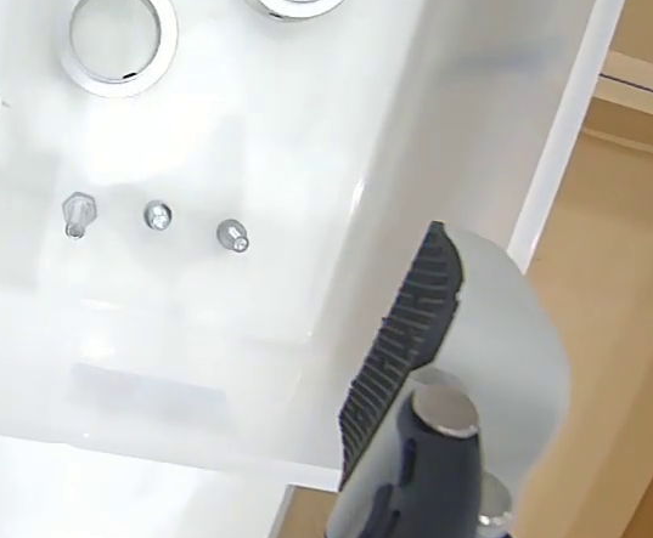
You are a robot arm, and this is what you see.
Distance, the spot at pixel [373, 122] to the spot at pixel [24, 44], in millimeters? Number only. 154
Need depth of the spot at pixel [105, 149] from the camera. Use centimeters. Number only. 23.7
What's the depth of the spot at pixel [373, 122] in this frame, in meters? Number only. 0.270
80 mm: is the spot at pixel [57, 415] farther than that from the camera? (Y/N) Y
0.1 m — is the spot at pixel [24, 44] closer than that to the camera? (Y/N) N
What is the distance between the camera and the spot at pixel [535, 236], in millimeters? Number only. 199
